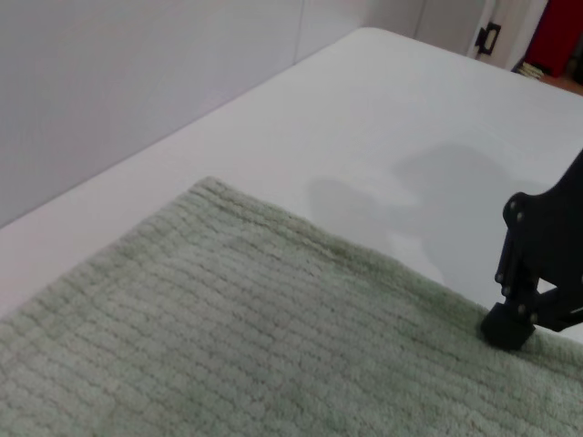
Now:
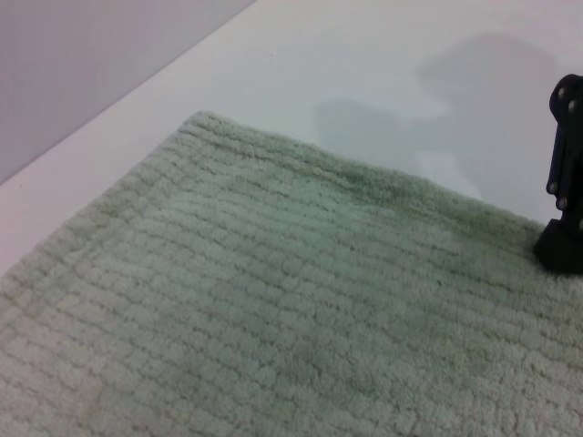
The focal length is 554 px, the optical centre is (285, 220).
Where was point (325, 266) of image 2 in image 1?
[310, 322]
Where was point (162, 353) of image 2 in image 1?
[168, 381]
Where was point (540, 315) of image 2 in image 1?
[481, 382]
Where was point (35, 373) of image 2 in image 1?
[55, 387]
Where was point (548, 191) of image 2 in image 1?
[496, 280]
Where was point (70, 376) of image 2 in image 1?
[87, 393]
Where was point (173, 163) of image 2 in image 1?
[183, 218]
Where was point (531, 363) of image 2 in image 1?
[472, 420]
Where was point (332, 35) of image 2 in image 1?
[322, 126]
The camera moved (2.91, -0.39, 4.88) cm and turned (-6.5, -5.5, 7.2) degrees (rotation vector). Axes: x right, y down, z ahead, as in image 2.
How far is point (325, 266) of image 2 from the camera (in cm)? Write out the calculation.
Match in image 1: (310, 322)
Lens distortion: small
With the camera's turn undone = (310, 322) rotated by (6.5, 5.5, -7.2) degrees = (372, 252)
Shift in x = 372 - 325 = 47 px
Pixels from centre = 372 - 285 = 87 px
Depth = (focal length · move right - pixels from centre · move ahead) / shift = (554 · 2.91 - 87 · 4.88) / 47 = (1612.14 - 424.56) / 47 = 1187.58 / 47 = 25.3 cm
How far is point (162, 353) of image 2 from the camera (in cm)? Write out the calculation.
Match in image 1: (168, 381)
Lens distortion: small
With the camera's turn undone = (168, 381) rotated by (6.5, 5.5, -7.2) degrees = (241, 323)
Shift in x = 241 - 162 = 79 px
Pixels from centre = 241 - 285 = -44 px
Depth = (focal length · move right - pixels from centre · move ahead) / shift = (554 · 2.91 - (-44) · 4.88) / 79 = (1612.14 - (-214.72)) / 79 = 1826.86 / 79 = 23.1 cm
